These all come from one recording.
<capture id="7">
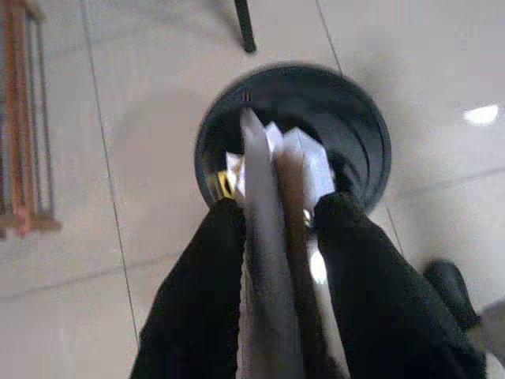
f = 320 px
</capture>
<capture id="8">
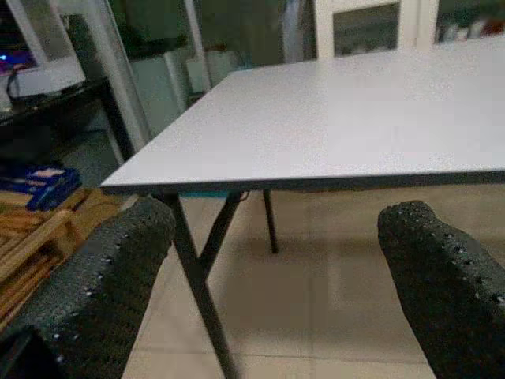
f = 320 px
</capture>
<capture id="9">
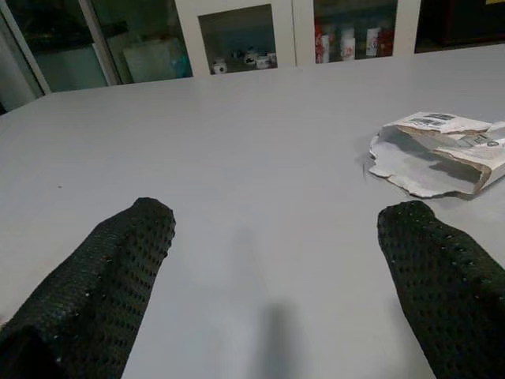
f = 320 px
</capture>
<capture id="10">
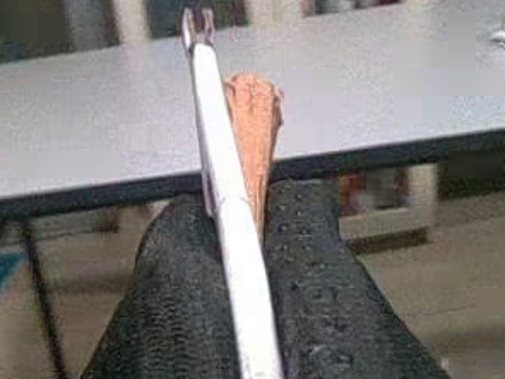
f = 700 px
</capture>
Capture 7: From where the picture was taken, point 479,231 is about 0.618 m away.
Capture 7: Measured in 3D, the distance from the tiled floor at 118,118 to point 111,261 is 0.332 m.
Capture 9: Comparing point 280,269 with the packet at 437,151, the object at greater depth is the packet at 437,151.
